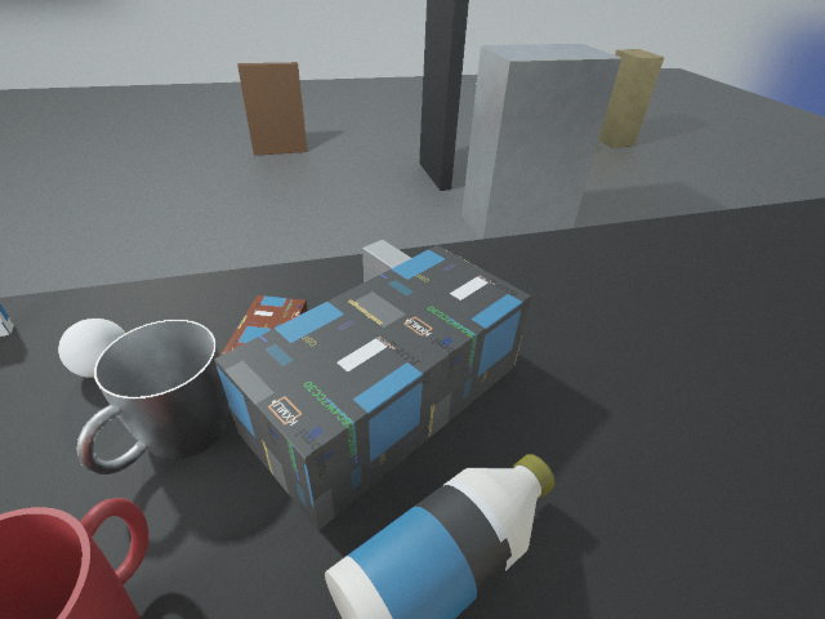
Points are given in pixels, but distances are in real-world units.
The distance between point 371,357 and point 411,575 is 15.2 centimetres.
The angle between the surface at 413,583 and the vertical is 69°.
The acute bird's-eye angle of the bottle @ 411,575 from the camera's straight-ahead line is 50°.
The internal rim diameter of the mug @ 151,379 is 8.4 centimetres.
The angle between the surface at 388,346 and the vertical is 90°.
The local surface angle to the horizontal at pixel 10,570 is 87°.
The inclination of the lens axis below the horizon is 39°.
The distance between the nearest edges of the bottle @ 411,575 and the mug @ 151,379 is 15.9 centimetres.
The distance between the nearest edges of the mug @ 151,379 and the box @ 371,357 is 0.5 centimetres.
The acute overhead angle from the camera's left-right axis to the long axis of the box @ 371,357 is 45°.
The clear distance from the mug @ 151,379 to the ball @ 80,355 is 5.6 centimetres.
